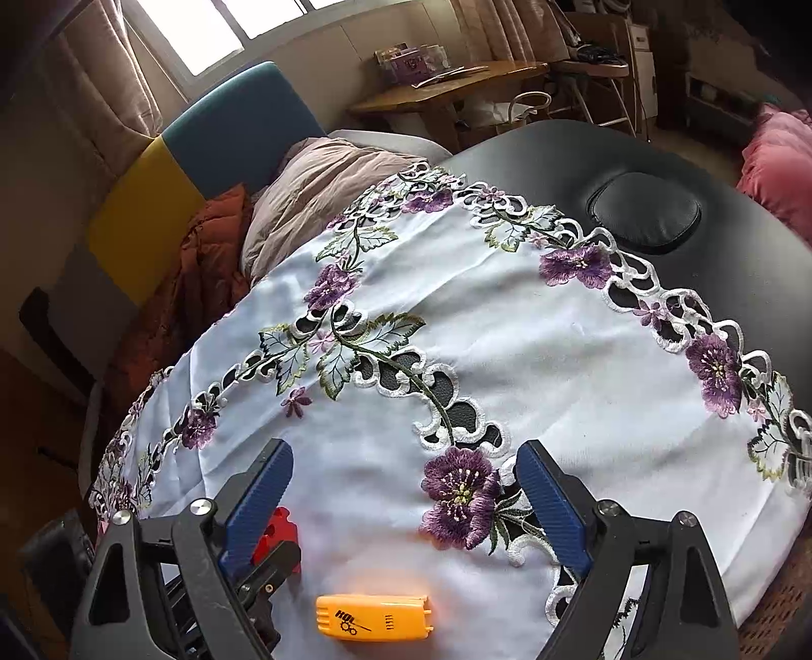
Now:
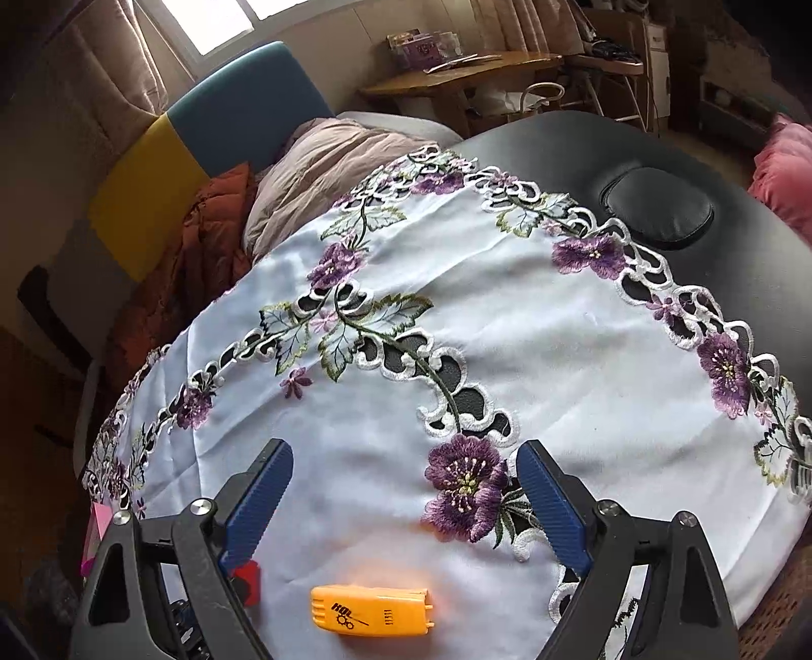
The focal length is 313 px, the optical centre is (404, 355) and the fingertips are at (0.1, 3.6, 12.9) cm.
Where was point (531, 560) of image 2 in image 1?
[526, 564]
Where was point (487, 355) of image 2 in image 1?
[476, 370]
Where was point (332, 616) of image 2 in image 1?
[336, 623]
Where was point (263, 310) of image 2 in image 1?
[262, 332]
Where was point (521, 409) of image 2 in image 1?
[512, 421]
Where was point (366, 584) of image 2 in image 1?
[367, 592]
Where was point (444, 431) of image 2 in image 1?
[439, 444]
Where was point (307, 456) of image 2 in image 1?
[307, 474]
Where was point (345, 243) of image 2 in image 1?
[339, 265]
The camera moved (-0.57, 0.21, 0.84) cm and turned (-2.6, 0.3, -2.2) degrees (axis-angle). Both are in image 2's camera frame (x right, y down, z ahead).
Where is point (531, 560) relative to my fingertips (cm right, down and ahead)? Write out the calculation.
Match in image 1: (526, 564)
Lens distortion: too large to triangulate
Estimated depth ~ 12.3 cm
Right of the camera ~ 6.4 cm
Down from the camera ~ 10.3 cm
Offset = (right, down, depth) - fingertips = (6.4, 10.3, 12.3) - (0.1, 3.6, 12.9) = (6.3, 6.7, -0.6) cm
Would the fingertips close on that exact spot? no
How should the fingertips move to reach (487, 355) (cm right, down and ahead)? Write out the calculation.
Match in image 1: (476, 370)
Lens distortion: small
With the camera's turn undone = (476, 370) rotated by (2.6, -0.3, 2.2) degrees = (474, 358)
Disparity in x = 474 - 487 = -13 px
Pixels from centre = 474 - 404 = 70 px
Depth = (focal length * move right - pixels from centre * move ahead) / disparity = (313 * (-0.57) - 70 * 0.84) / (-13) = (-178.41 - 58.8) / (-13) = -237.21 / (-13) = 18.2 cm
Right of the camera ~ 5.0 cm
Down from the camera ~ 0.0 cm
Offset = (right, down, depth) - fingertips = (5.0, 0.0, 18.2) - (0.1, 3.6, 12.9) = (4.9, -3.6, 5.3) cm
Would the fingertips close on that exact spot? no
